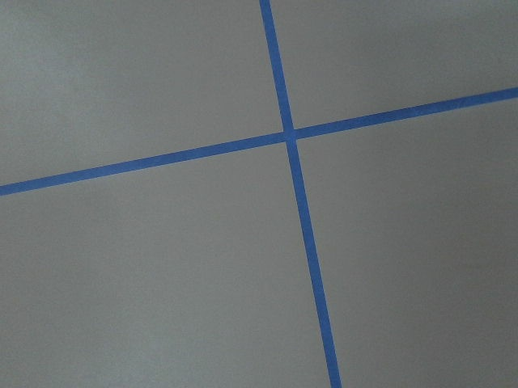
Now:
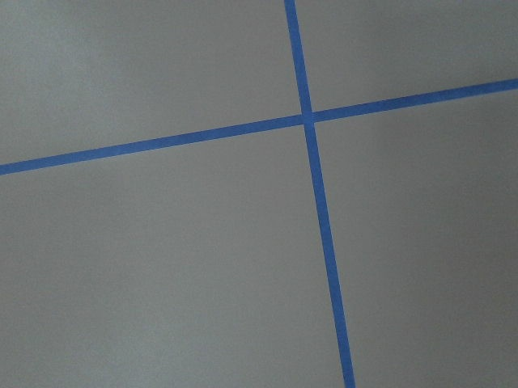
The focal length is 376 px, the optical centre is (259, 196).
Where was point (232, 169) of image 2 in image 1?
[217, 187]
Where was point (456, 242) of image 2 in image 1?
[438, 252]
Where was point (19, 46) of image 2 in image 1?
[2, 70]
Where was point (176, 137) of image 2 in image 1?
[161, 157]
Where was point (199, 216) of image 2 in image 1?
[186, 234]
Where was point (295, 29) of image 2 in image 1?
[274, 48]
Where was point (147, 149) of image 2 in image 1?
[133, 170]
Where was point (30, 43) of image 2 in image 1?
[13, 67]
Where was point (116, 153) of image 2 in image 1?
[102, 174]
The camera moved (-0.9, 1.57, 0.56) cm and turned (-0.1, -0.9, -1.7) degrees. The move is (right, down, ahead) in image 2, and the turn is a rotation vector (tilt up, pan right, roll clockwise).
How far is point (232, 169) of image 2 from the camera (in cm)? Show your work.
In image 1: (217, 187)
Lens distortion: small
Corrected for the turn = (217, 187) rotated by (0.1, 0.9, 1.7) degrees = (223, 185)
Disparity in y = 185 - 169 = 16 px
Pixels from centre = 185 - 196 = -11 px
Depth = (focal length * move down - pixels from centre * move ahead) / disparity = (376 * 1.57 - (-11) * 0.56) / 16 = (590.32 - (-6.16)) / 16 = 596.48 / 16 = 37.3 cm
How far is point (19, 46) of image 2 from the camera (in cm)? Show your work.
In image 1: (2, 70)
Lens distortion: small
Corrected for the turn = (2, 70) rotated by (0.1, 0.9, 1.7) degrees = (14, 63)
Disparity in y = 63 - 46 = 17 px
Pixels from centre = 63 - 196 = -133 px
Depth = (focal length * move down - pixels from centre * move ahead) / disparity = (376 * 1.57 - (-133) * 0.56) / 17 = (590.32 - (-74.48)) / 17 = 664.8 / 17 = 39.1 cm
